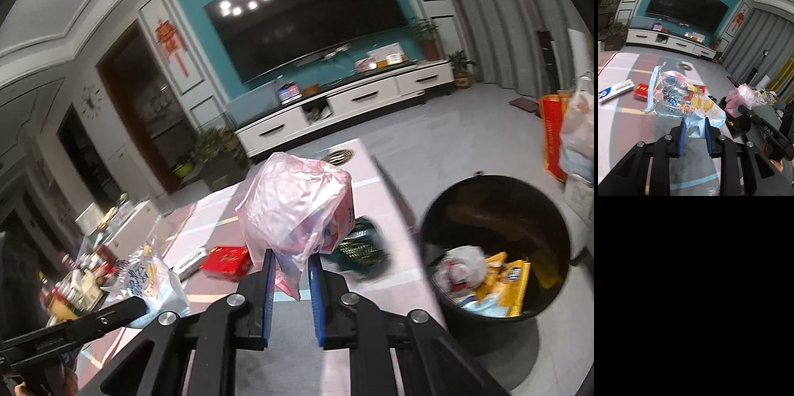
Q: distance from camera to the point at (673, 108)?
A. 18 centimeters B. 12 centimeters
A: B.
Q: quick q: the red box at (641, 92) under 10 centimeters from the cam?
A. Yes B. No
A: B.
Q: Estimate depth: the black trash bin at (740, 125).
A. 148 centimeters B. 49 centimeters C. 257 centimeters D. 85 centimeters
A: B.
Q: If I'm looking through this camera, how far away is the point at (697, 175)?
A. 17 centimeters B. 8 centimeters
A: A.
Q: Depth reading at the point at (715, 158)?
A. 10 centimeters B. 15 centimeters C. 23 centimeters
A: C.
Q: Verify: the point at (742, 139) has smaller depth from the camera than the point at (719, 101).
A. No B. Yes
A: B.
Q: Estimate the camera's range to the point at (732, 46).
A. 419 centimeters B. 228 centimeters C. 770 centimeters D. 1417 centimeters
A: B.
